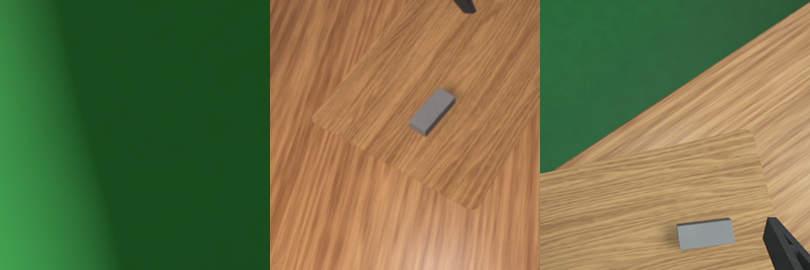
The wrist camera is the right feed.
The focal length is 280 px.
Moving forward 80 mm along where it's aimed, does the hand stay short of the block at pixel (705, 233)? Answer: Yes.
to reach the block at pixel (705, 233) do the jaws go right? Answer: Yes.
